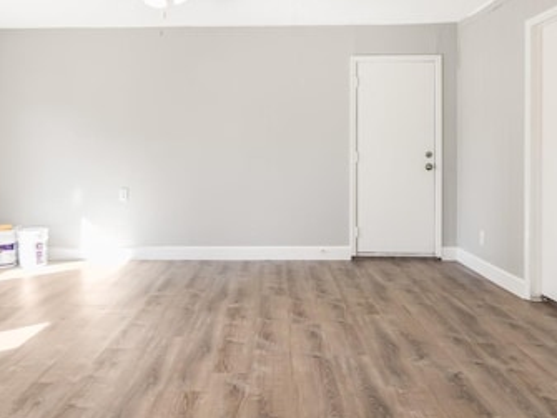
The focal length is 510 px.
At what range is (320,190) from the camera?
217 inches

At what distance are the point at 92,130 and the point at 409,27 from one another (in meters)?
3.57

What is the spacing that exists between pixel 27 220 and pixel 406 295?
3922mm

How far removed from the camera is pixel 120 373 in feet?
8.65

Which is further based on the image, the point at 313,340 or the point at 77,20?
the point at 77,20

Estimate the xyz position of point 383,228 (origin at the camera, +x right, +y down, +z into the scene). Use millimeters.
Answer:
(1094, 195, 5621)

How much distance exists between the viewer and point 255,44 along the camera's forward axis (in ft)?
17.5

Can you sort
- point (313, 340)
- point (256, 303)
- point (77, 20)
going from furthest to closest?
point (77, 20) → point (256, 303) → point (313, 340)

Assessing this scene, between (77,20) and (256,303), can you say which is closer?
(256,303)

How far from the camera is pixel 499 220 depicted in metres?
4.72

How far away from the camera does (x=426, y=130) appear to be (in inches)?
218

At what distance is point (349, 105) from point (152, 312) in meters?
3.05

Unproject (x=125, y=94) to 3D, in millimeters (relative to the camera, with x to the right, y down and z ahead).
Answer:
(-1659, -1244, 5282)

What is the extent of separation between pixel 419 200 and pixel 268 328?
282cm

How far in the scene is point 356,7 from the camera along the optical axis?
4.75m

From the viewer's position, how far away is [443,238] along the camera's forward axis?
563cm

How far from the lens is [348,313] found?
378 centimetres

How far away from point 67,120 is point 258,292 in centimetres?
284

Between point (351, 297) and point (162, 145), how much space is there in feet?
8.39

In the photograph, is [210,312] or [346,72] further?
[346,72]

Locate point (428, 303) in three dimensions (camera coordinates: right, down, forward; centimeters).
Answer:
(111, 70, 407)

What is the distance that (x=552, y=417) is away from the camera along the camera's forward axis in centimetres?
241

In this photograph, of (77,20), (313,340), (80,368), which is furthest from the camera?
(77,20)
